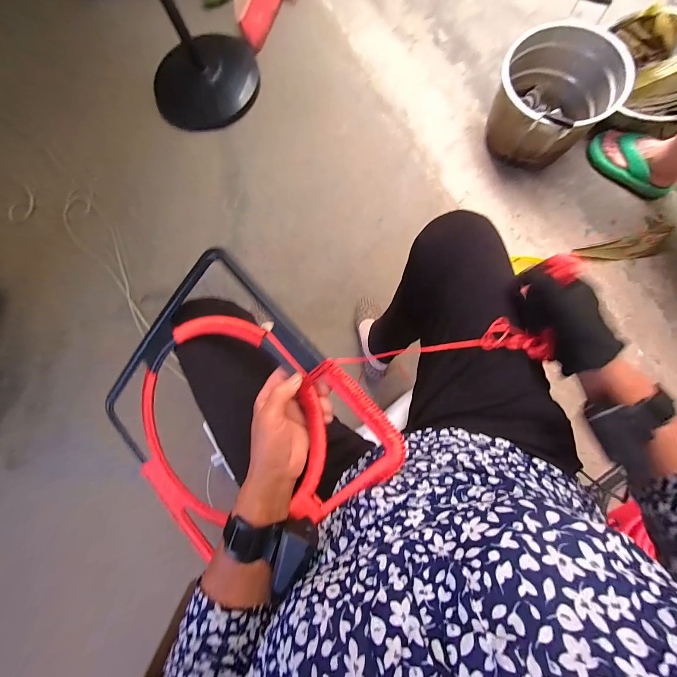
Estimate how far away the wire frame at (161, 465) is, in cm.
36.6
